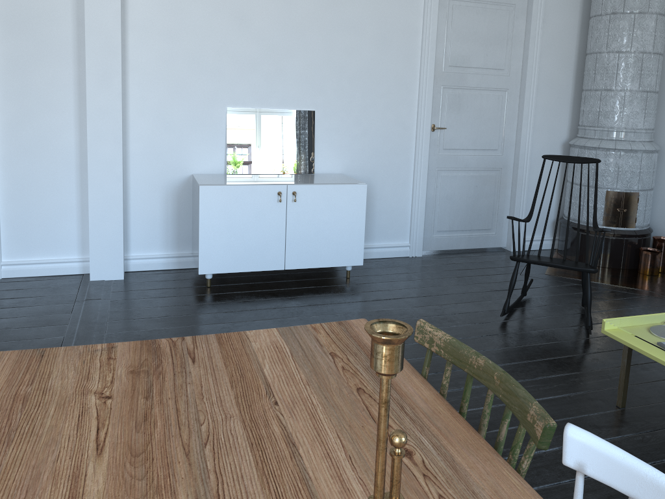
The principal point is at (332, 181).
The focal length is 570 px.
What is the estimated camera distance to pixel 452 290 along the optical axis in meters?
4.16

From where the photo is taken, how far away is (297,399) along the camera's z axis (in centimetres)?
120

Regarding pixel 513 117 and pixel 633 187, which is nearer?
pixel 633 187

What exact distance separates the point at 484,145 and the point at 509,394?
4.25 metres

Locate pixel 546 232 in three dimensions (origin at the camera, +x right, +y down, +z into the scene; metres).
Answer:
(2.04, 0.49, 5.45)

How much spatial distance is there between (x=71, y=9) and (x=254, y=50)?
1279mm

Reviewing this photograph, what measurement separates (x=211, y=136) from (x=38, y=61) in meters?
1.26

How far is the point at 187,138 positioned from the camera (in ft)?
14.0

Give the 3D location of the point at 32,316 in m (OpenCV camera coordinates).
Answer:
(-1.77, 0.79, 3.37)

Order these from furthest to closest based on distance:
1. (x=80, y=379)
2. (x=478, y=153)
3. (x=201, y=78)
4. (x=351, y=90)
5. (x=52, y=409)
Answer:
1. (x=478, y=153)
2. (x=351, y=90)
3. (x=201, y=78)
4. (x=80, y=379)
5. (x=52, y=409)

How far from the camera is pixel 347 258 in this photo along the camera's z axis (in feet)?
13.9

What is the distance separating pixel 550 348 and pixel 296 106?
250cm

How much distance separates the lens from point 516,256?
3.68 m

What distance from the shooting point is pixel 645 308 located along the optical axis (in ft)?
12.9

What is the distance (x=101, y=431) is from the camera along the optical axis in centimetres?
106

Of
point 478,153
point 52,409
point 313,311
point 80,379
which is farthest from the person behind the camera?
point 478,153

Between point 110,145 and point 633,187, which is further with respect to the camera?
point 633,187

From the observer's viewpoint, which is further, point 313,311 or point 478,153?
point 478,153

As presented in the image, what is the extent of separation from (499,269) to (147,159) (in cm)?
292

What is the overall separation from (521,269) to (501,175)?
93cm

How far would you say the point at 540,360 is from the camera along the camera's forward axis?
306 cm

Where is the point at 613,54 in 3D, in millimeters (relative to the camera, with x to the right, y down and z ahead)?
(2348, -1061, 4780)

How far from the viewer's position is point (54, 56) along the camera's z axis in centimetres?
392
